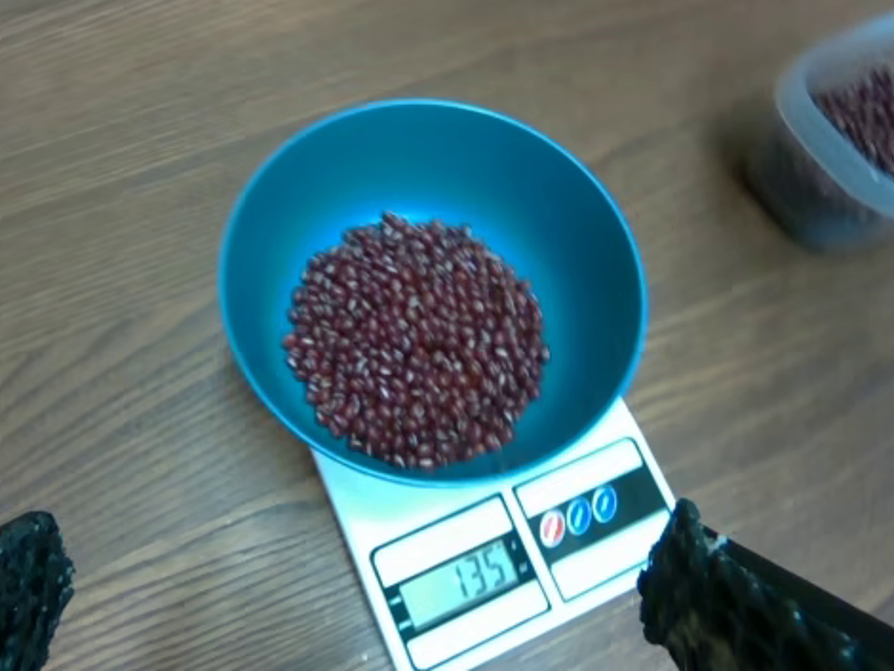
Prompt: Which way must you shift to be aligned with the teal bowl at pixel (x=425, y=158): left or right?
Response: Right.

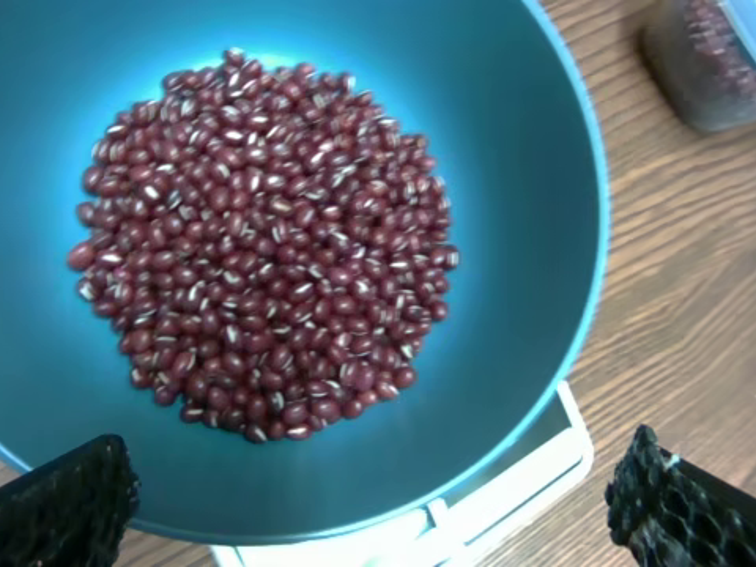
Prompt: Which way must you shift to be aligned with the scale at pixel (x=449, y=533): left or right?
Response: Right.

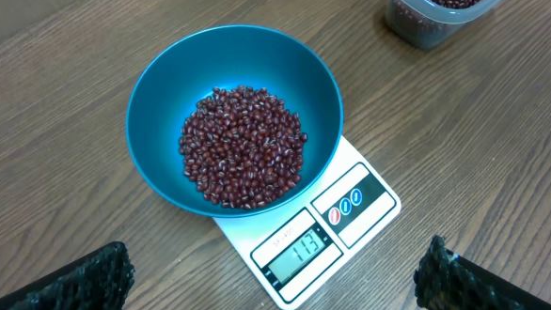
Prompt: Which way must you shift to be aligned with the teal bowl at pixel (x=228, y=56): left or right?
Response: Left.

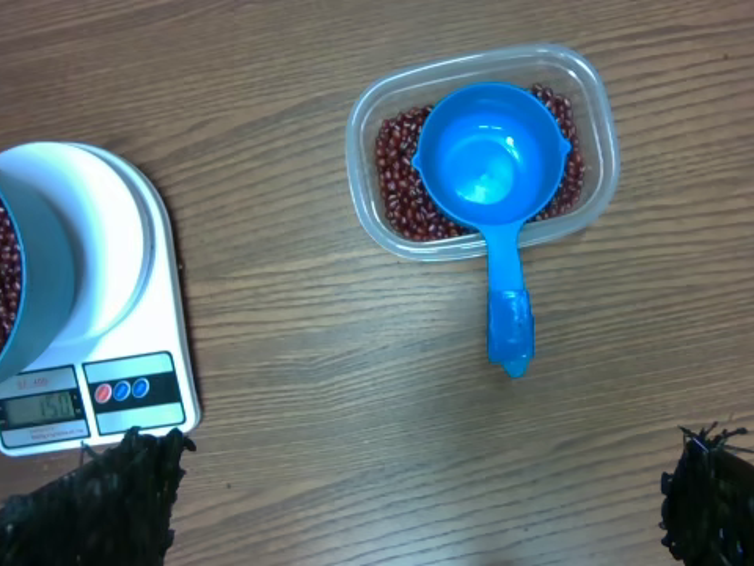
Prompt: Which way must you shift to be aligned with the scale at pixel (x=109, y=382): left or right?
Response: Left.

